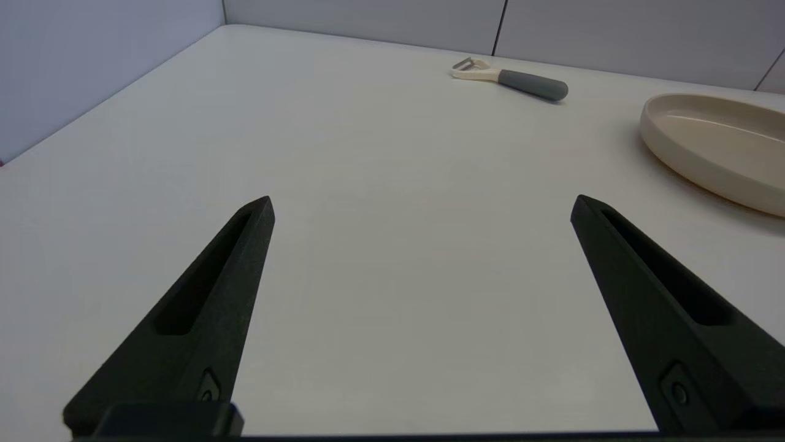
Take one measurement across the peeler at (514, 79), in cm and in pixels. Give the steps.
Physical size: about 15.0 cm
Edges: (454, 65), (567, 92)
Size in pixels = sqrt((567 - 454)^2 + (92 - 65)^2) = 116 px
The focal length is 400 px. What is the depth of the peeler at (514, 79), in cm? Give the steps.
Distance = focal length * physical size / size in pixels = 400 * 15.0 / 116 = 51.7 cm
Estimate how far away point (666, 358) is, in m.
0.080
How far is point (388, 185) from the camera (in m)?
0.314
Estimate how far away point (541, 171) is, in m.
0.354
